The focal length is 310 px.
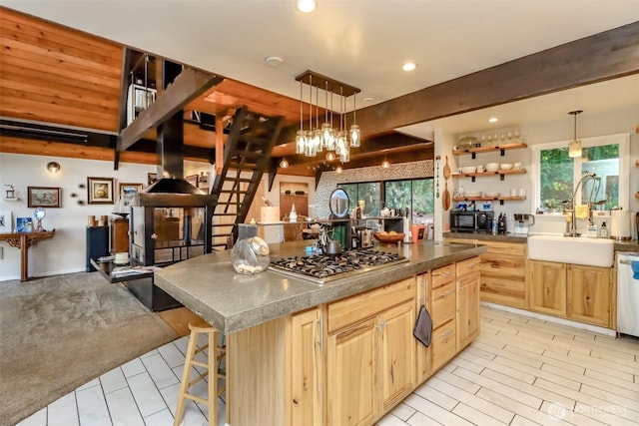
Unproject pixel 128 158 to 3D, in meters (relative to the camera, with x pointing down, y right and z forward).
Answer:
(-1.16, -4.03, 6.48)

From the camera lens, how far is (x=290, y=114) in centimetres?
429

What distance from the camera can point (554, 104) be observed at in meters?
3.32

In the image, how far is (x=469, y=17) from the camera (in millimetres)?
1823

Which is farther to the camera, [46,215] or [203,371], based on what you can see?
[46,215]

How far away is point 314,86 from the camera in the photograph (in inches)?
109

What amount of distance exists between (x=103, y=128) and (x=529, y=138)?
6665mm

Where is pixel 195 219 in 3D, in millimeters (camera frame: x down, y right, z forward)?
(103, -1835, 4539)

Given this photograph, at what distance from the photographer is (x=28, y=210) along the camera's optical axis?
566cm

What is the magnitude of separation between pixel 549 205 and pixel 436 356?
2.95m

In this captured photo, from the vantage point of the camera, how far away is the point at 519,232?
4.09 metres

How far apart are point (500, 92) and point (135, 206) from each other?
14.2 ft

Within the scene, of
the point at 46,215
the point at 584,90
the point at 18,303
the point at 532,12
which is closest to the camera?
the point at 532,12

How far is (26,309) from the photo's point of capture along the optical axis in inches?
155

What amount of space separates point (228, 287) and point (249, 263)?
0.33m

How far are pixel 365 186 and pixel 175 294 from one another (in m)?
6.81

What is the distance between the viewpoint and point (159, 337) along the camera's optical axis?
10.3ft

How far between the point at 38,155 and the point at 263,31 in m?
6.14

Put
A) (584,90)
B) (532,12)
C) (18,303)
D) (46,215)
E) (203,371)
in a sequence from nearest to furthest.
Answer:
1. (532,12)
2. (203,371)
3. (584,90)
4. (18,303)
5. (46,215)

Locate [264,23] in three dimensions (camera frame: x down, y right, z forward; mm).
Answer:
(-1150, -336, 1863)

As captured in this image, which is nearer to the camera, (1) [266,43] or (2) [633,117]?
(1) [266,43]

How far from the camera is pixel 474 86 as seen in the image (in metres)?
2.56

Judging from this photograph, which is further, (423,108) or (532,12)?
(423,108)
